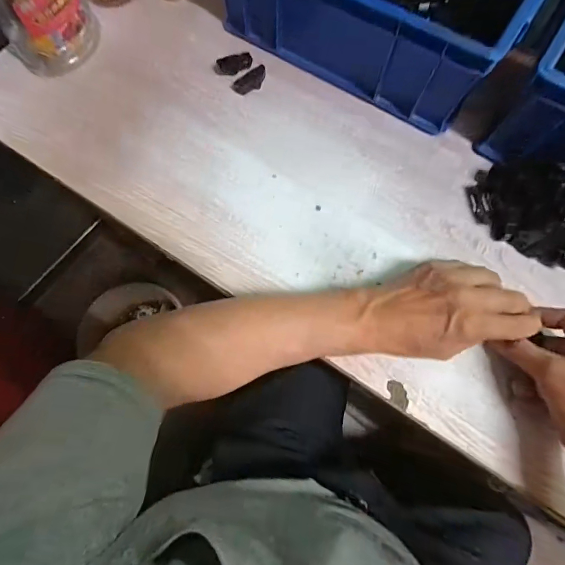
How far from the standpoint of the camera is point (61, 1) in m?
0.39

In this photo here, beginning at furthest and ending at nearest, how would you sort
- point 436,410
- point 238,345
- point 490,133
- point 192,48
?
point 192,48
point 490,133
point 436,410
point 238,345

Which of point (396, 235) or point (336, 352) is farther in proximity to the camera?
point (396, 235)

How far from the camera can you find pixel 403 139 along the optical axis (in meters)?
0.45

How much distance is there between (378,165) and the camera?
44.5cm

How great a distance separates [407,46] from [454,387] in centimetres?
34.4

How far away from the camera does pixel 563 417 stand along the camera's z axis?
1.082ft

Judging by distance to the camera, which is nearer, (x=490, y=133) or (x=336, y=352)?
(x=336, y=352)

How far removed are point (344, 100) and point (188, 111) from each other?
200mm

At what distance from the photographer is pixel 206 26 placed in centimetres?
48.3

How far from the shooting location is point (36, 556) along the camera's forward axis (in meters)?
0.20

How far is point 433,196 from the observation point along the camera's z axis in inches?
17.24

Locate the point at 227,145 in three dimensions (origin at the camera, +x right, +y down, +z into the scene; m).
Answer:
(-0.070, -0.175, 0.451)

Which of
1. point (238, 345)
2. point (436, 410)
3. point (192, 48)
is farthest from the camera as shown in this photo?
point (192, 48)

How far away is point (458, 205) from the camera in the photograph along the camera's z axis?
433mm

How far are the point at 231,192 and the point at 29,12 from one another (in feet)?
0.99

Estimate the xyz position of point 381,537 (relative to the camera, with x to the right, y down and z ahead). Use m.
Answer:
(0.097, 0.250, 0.417)

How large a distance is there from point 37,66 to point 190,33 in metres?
0.21

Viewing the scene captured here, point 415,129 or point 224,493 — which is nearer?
point 224,493

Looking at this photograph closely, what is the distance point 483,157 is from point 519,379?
246mm

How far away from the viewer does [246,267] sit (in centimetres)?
41.1

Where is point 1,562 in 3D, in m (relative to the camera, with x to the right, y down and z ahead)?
(-0.132, 0.128, 0.184)

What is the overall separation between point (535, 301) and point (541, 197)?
0.11 m
